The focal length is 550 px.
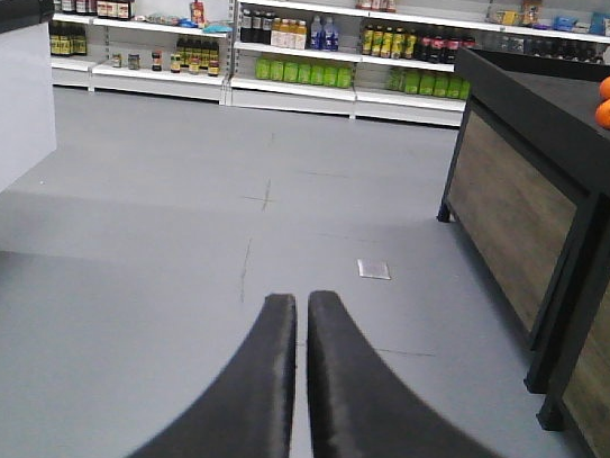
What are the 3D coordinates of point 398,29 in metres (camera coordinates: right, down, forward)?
(0.666, -1.425, 3.929)

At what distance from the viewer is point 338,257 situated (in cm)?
215.0

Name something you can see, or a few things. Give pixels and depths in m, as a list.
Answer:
- dark wood-panelled stand (525, 203): 1.696 m

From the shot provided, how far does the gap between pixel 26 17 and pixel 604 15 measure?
3.899 m

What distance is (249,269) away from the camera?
200.4 centimetres

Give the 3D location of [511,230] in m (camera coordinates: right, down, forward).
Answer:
(0.651, 0.002, 1.779)

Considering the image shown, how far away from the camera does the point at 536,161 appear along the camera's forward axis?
1.599 metres

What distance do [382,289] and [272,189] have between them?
36.19 inches

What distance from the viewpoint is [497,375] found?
5.355 ft

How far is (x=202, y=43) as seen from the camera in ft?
13.245

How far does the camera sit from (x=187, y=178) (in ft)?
8.785

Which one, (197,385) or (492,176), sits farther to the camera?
(492,176)

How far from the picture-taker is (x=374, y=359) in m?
0.089

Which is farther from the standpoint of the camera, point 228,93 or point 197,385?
point 228,93

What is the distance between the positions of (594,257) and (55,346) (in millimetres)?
1409

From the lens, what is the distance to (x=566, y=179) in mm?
1440

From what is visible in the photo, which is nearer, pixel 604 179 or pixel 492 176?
pixel 604 179

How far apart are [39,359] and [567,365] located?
1.326 m
